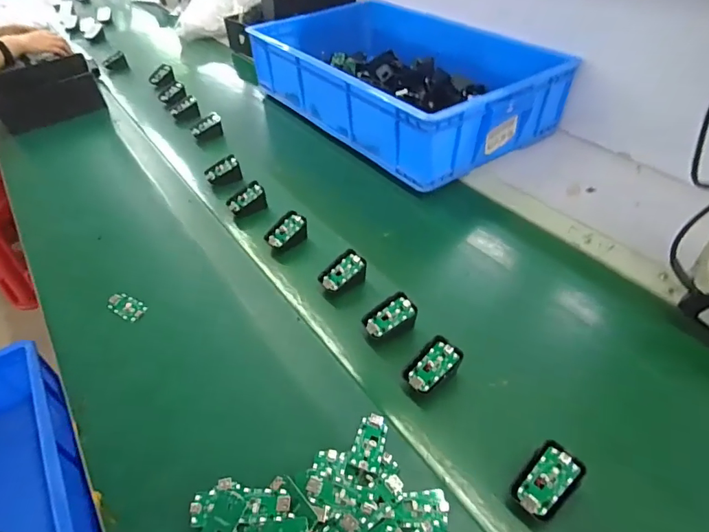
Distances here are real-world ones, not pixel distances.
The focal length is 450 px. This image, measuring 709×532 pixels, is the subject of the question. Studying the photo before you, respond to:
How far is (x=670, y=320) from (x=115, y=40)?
5.960 ft

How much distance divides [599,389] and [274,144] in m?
0.920

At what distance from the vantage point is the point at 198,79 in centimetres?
166.9

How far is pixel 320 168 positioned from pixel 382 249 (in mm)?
264

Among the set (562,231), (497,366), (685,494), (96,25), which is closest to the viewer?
(685,494)

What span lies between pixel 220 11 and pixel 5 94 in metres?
0.697

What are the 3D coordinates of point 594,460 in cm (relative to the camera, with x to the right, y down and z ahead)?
(36.5, 29.6, 68.8)

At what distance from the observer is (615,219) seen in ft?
2.346

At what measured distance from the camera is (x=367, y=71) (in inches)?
44.42

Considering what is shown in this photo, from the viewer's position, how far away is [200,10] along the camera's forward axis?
1.493 meters

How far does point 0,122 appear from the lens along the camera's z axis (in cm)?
108.2

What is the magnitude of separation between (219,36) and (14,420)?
1.231 m

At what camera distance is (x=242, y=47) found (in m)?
1.369

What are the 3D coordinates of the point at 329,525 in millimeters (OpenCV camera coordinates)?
(-24, 241, 414)

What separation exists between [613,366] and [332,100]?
27.08 inches

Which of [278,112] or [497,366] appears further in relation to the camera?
[278,112]

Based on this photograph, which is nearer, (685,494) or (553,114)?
(685,494)

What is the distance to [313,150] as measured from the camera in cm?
108.1

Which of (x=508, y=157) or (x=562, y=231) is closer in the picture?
(x=562, y=231)

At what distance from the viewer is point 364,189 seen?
997mm

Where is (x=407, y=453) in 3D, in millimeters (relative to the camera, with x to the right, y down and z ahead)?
(55, 197, 471)

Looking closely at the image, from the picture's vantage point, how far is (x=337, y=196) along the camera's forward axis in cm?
104.7

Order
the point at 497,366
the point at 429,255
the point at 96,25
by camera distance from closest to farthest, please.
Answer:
the point at 497,366 < the point at 429,255 < the point at 96,25
